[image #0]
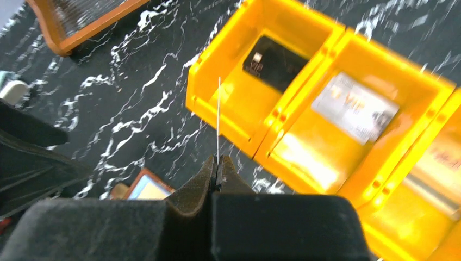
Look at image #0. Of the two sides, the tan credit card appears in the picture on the right.
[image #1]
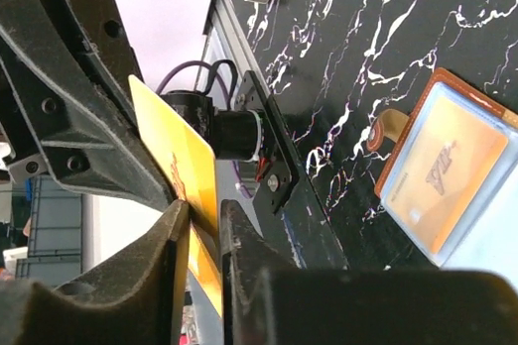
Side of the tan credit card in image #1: right.
